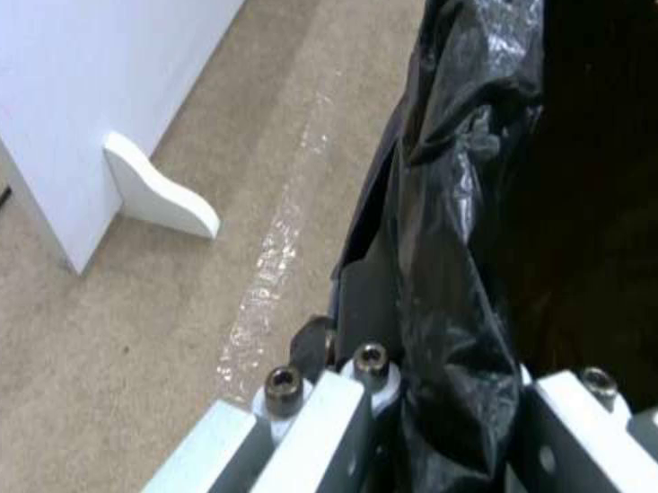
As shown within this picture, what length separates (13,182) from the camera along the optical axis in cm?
49.2

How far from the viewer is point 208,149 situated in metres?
0.737

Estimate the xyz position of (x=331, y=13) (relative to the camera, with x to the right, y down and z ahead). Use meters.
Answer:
(0.008, -0.371, 0.935)

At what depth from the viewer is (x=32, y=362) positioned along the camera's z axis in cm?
56.1

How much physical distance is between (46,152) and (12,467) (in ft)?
0.860

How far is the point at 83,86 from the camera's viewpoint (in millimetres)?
542

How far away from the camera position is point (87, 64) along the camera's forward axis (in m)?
0.540

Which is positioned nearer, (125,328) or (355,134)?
(125,328)

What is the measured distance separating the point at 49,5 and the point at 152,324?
0.957 feet

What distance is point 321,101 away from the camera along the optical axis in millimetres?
803

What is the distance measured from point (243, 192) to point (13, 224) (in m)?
0.318

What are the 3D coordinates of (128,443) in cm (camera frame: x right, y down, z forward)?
(-22.9, 17.0, 51.9)

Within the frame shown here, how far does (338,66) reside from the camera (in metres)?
0.854

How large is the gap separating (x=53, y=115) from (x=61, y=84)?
0.089 ft

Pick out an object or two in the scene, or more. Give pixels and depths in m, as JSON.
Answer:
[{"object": "white panel", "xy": [72, 50], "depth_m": 0.516}]

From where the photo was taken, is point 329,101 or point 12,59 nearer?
point 12,59

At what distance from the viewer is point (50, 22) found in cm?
48.3

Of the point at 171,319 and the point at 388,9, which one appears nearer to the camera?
the point at 171,319
